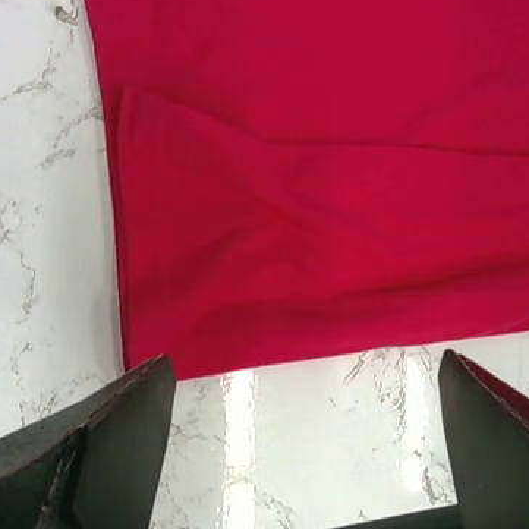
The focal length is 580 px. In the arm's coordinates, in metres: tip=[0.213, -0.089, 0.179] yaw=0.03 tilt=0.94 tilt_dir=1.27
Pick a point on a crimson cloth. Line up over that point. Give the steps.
Crimson cloth: pixel (378, 144)
Spot straight below the gripper: (179, 329)
Error right in the image ≈ 0.119 m
Error up in the image ≈ 0.107 m
Image right, in the arm's axes = (cos(yaw), sin(yaw)) = (cos(0.03), sin(0.03)) = (1.000, 0.030)
Image up, in the arm's axes = (-sin(yaw), cos(yaw)) = (-0.030, 1.000)
Move = error right × image right + error up × image up = 0.119 × (1.000, 0.030) + 0.107 × (-0.030, 1.000) = (0.116, 0.111) m
New position = tip + move = (0.213, -0.089) + (0.116, 0.111) = (0.329, 0.022) m
Length of the move = √(0.116² + 0.111²) = 0.161 m
Lined up to begin with (within 0.02 m)? 0.161 ≥ 0.02, so no
